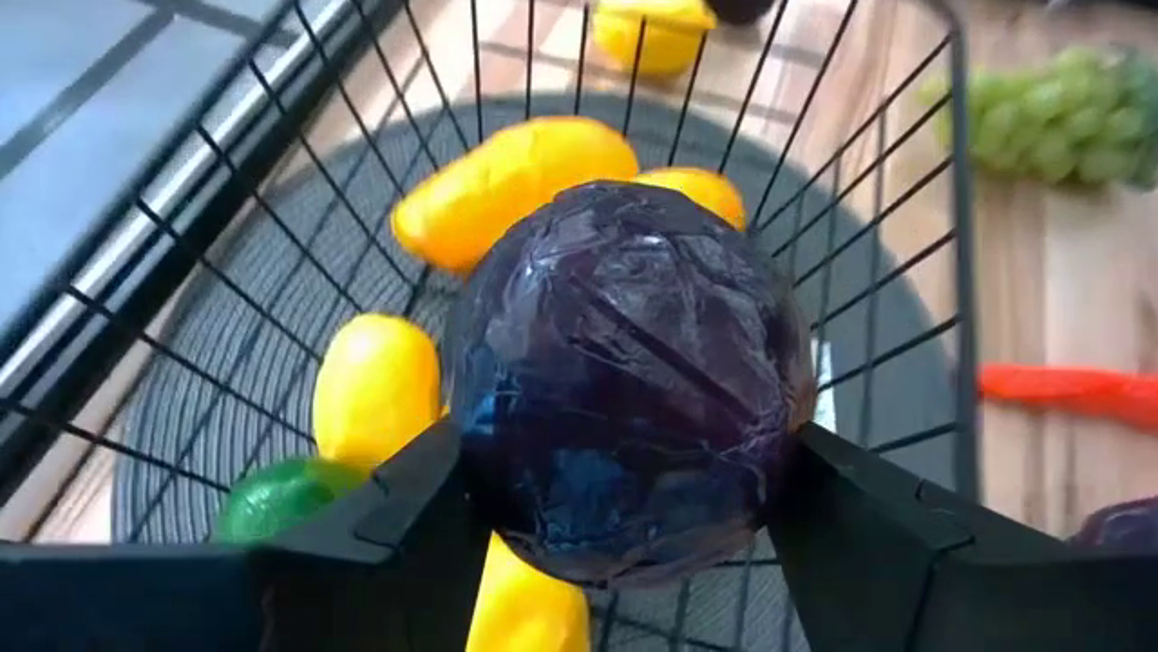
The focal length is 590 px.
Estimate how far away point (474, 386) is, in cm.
8.3
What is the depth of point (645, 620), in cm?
22.2
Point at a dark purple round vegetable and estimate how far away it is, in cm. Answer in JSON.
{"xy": [625, 399], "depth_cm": 7.5}
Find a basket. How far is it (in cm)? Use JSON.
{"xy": [959, 182], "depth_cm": 17.0}
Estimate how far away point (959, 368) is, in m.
0.141
